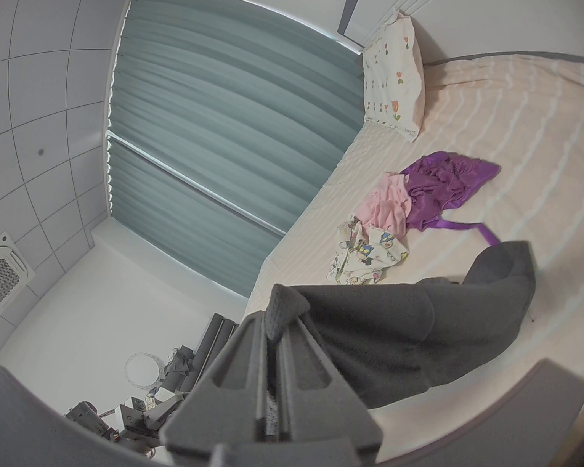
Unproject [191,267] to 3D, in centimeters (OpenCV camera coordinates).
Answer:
(-159.9, 57.6, 291.7)

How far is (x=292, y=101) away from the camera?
4.537 feet

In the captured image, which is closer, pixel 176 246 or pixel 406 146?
pixel 406 146

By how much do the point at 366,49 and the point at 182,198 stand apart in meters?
2.258

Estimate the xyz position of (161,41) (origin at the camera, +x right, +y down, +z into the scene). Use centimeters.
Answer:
(-113.2, -172.4, 103.1)

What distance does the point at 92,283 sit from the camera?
210.9 centimetres

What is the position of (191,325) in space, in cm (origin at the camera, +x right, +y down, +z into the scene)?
(-149.1, 144.9, 266.1)

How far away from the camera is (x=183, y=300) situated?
2.704m

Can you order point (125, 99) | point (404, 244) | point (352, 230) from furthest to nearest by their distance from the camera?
1. point (125, 99)
2. point (352, 230)
3. point (404, 244)

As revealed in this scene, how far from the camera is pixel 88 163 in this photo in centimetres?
159.9

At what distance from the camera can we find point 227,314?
111.59 inches

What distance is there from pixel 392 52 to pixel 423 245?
2.144 ft

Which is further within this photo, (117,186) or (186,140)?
(117,186)

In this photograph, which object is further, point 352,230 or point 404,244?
point 352,230

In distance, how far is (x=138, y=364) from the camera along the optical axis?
1.948 m

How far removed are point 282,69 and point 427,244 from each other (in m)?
1.571

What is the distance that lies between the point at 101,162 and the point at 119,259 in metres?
1.518

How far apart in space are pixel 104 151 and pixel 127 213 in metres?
1.031

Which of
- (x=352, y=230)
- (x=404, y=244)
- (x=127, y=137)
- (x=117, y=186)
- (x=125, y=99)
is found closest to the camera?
(x=404, y=244)

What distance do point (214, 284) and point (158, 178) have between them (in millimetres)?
1816

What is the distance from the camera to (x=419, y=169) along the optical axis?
0.409 m

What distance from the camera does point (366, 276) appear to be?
19.67 inches

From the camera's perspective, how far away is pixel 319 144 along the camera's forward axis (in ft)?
5.186
